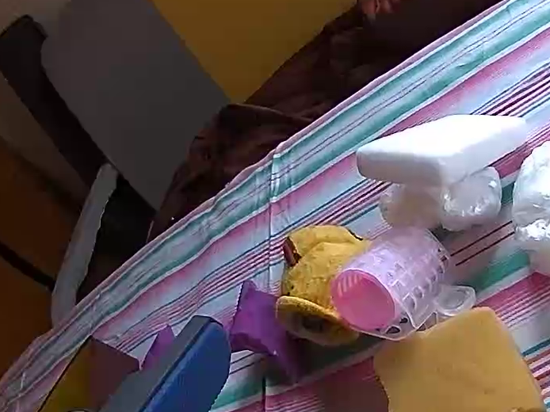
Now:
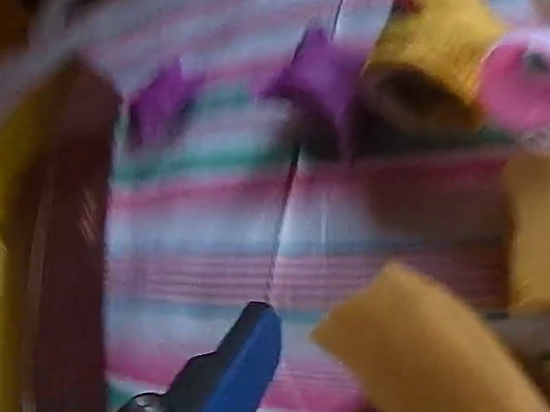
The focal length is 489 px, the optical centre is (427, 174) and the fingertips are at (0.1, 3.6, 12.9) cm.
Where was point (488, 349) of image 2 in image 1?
out of view
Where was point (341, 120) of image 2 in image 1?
[279, 351]
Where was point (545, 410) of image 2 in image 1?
out of view
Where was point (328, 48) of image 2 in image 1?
[258, 296]
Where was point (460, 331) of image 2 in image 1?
out of view
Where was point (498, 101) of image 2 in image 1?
[352, 318]
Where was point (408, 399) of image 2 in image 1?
out of view
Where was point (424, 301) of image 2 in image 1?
out of view
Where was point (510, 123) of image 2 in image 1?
[366, 329]
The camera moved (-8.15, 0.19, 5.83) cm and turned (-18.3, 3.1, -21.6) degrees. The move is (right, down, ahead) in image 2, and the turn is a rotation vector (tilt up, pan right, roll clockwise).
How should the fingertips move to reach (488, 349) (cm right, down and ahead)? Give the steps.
In image 1: out of view, so can't triangulate
Estimated depth ≈ 12.3 cm
Right of the camera ≈ 1.6 cm
Down from the camera ≈ 4.6 cm
From the fingertips = (right, down, depth) − fingertips = (1.6, 4.6, 12.3) − (0.1, 3.6, 12.9) = (1.5, 1.0, -0.6) cm
Between the fingers? yes
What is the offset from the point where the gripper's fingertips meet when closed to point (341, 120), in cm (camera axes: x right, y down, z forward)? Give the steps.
In image 1: (279, 351)
Lens distortion: too large to triangulate
Estimated depth ≈ 21.8 cm
Right of the camera = (x − centre x) × depth / focal length = (341 − 427) × 21.8 / 489 = -3.8 cm
Down from the camera = (y − centre y) × depth / focal length = (120 − 174) × 21.8 / 489 = -2.4 cm
From the fingertips = (right, down, depth) − fingertips = (-3.8, -2.4, 21.8) − (0.1, 3.6, 12.9) = (-3.9, -6.0, 8.9) cm
Between the fingers? no
